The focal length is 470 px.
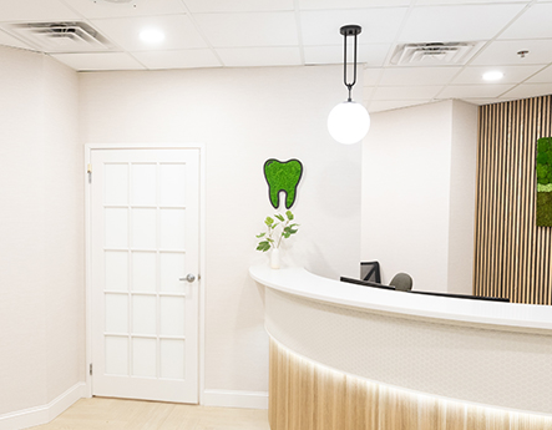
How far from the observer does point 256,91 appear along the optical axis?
3.96 meters

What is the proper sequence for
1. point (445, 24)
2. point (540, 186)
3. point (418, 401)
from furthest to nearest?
point (540, 186) → point (445, 24) → point (418, 401)

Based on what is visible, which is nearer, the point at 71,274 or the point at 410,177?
the point at 71,274

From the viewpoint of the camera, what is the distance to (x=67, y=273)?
13.1ft

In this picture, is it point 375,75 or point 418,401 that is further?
point 375,75

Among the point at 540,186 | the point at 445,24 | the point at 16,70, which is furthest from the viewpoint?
the point at 540,186

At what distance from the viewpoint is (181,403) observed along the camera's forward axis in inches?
160

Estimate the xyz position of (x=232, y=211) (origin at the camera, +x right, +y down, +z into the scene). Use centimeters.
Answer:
(-37, -3, 400)

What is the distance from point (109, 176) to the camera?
164 inches

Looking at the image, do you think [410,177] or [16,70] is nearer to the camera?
[16,70]

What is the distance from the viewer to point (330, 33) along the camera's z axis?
3.17 metres

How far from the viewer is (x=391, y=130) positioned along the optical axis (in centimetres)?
572

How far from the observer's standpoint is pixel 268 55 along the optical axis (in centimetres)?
364

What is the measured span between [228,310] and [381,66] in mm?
2404

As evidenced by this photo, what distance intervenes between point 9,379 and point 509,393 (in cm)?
344

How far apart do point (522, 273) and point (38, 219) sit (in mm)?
4790

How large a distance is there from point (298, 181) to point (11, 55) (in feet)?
7.73

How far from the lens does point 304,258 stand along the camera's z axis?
3.92 meters

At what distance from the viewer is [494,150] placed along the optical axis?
532 cm

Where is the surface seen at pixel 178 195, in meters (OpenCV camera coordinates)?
(-0.83, -0.16, 4.06)

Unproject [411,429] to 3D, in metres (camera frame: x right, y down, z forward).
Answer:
(0.70, 1.11, 2.41)

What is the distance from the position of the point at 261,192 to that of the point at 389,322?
6.06 ft

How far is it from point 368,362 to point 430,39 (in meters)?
2.21
